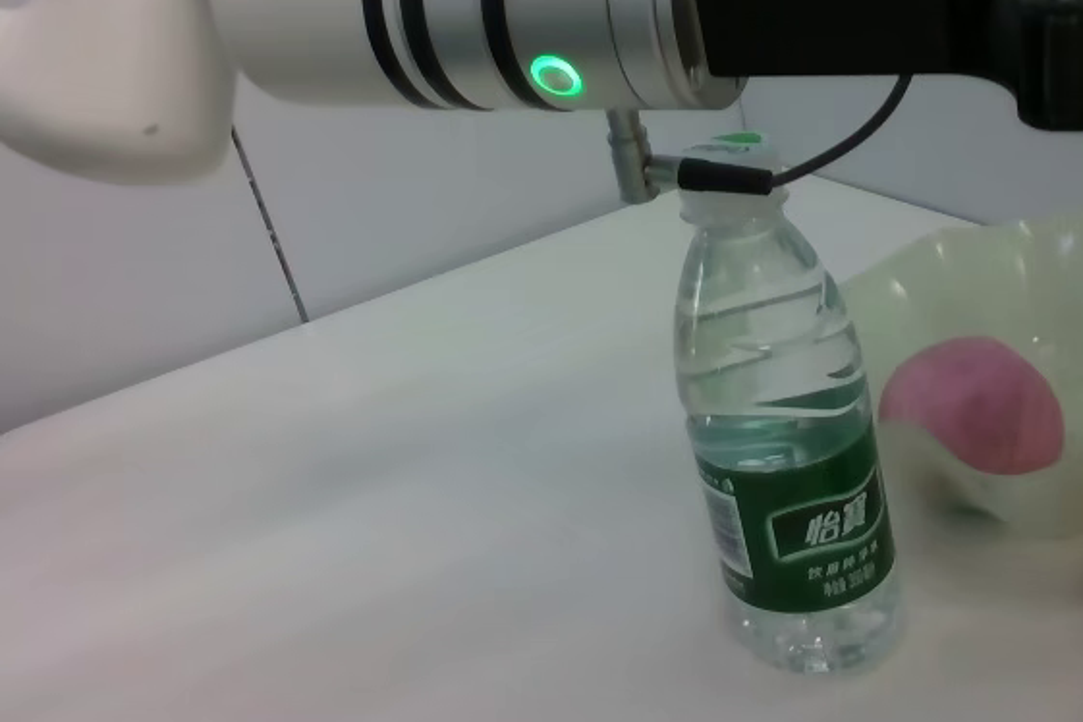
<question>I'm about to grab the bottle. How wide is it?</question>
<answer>5.7 centimeters</answer>
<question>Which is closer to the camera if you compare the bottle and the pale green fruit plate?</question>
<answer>the bottle</answer>
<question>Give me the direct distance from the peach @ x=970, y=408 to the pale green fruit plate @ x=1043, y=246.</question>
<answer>15.0 centimeters</answer>
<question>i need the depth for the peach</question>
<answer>42.3 centimeters</answer>
